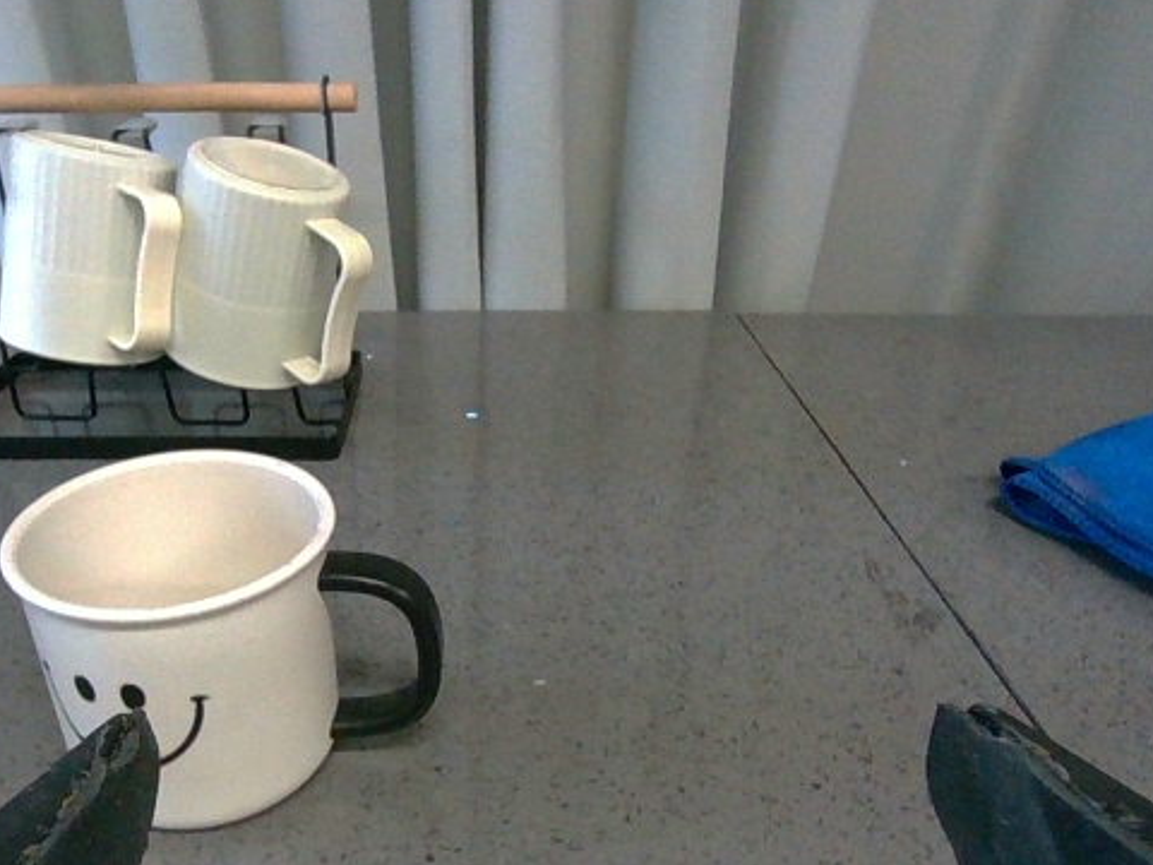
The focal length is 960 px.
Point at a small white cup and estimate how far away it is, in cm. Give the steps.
Pixel: (90, 222)
Opposite edges: (83, 364), (96, 141)
Apparent size = √((96 - 83)² + (364 - 141)²) = 223 px
True size ≈ 10.2 cm
Depth = focal length × true size / apparent size = 960 × 10.2 / 223 = 43.9 cm
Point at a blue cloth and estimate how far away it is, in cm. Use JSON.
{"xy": [1120, 491], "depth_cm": 42.7}
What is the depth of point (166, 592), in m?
0.33
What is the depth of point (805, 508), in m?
0.46
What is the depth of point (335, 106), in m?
0.47
